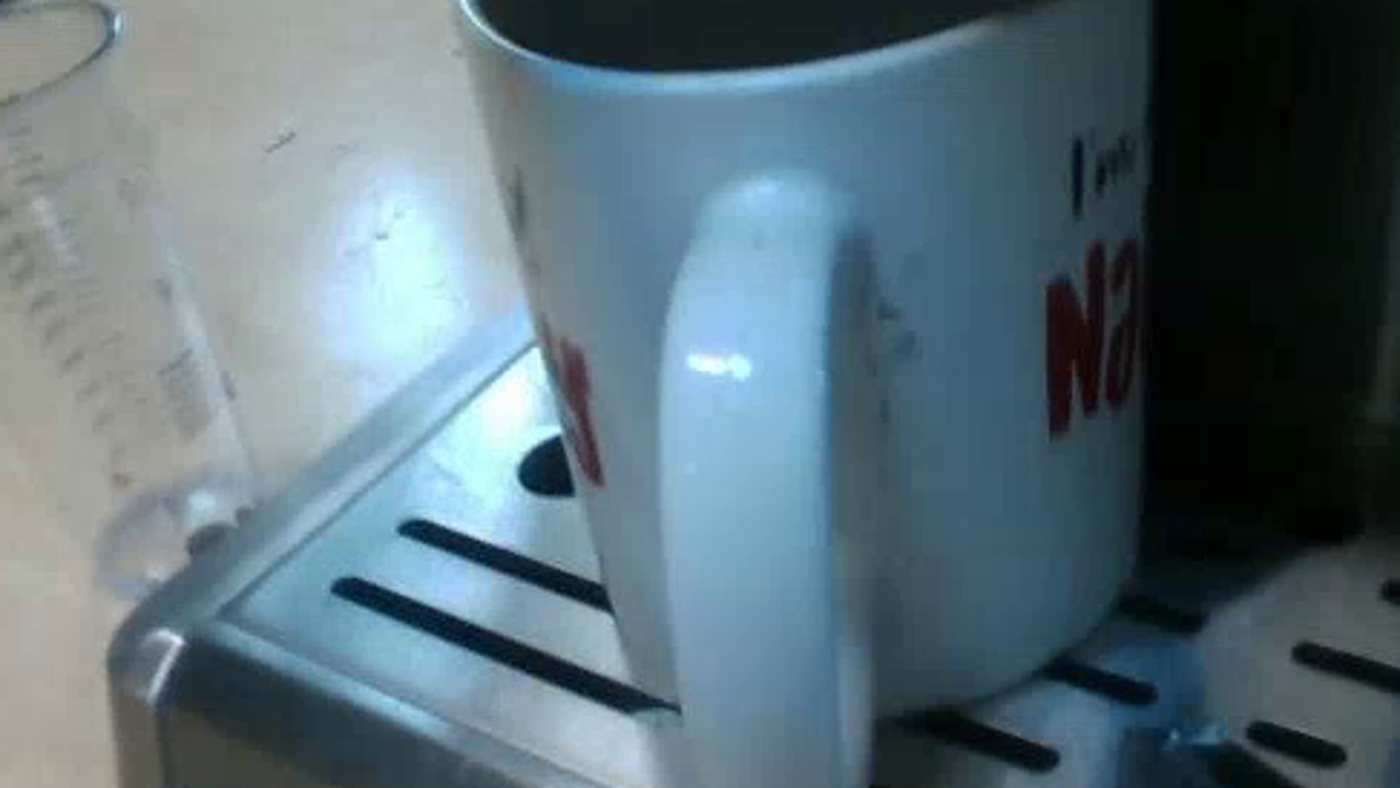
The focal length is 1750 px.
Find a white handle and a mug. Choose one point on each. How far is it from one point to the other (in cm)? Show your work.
White handle: pixel (771, 404), depth ≈ 16.6 cm
Mug: pixel (814, 81), depth ≈ 17.6 cm
Offset in the image plane ≈ 3.3 cm
Depth offset = 17.6 - 16.6 = 1.0 cm
Straight-line distance = √(offset in the image plane² + depth offset²) = √(3.3² + 1.0²) = 3.4 cm
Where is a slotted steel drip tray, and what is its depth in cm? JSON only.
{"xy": [395, 657], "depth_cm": 26.0}
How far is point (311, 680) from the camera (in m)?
0.26
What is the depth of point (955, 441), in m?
0.21
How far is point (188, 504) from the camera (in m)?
0.36
